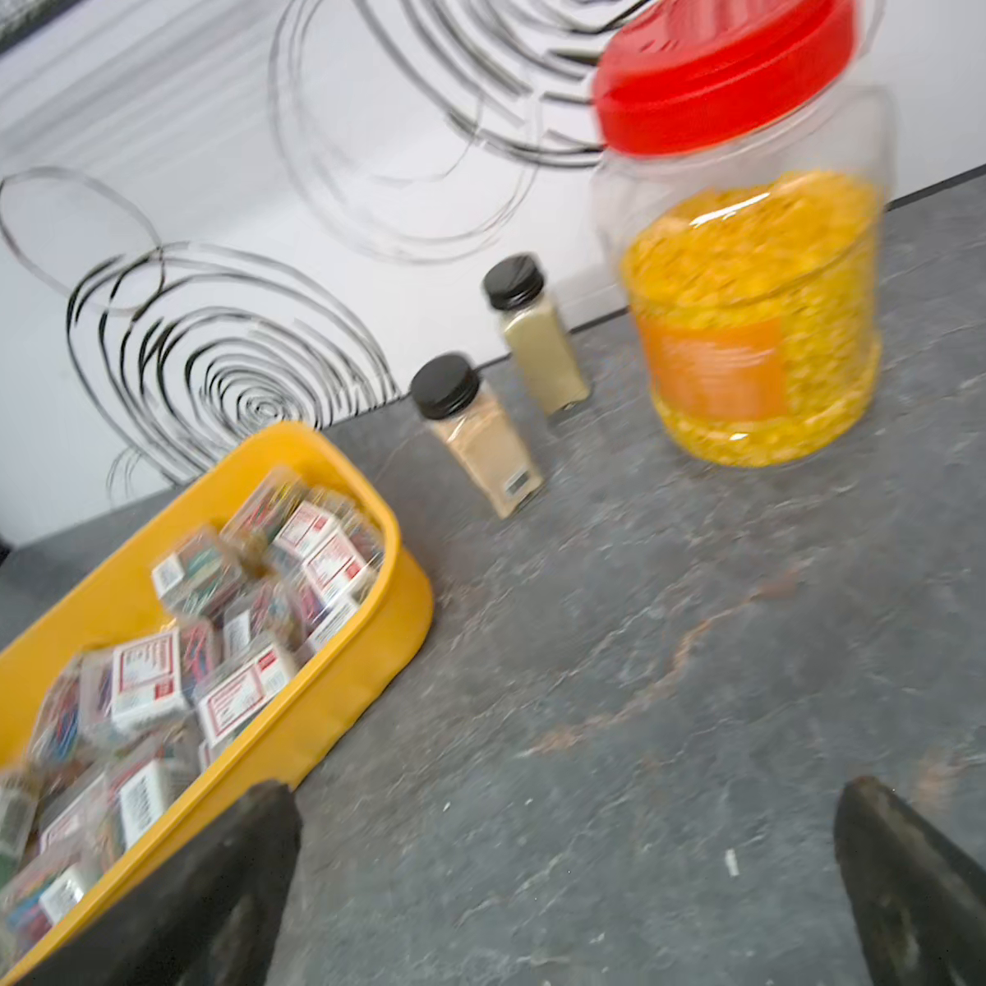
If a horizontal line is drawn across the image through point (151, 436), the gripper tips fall below it.
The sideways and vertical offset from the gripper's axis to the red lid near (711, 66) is 50mm to the right and 127mm up.
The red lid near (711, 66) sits 225mm from the gripper's fingertips.
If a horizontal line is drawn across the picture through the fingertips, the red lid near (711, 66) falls above it.
